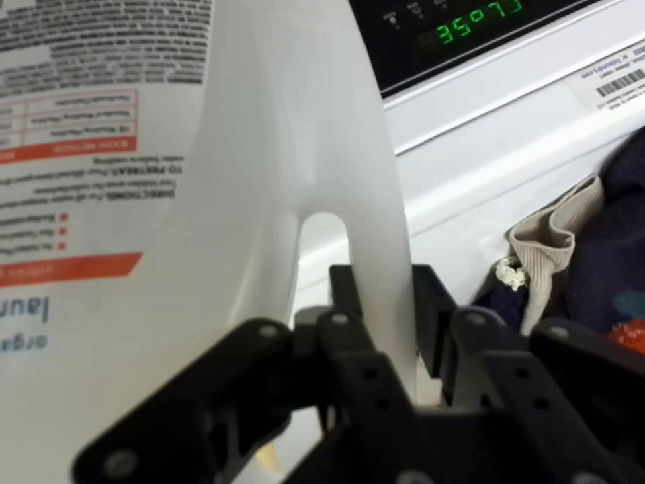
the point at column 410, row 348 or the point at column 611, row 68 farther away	point at column 611, row 68
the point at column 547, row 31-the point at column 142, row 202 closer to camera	point at column 142, row 202
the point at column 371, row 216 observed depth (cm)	16.9
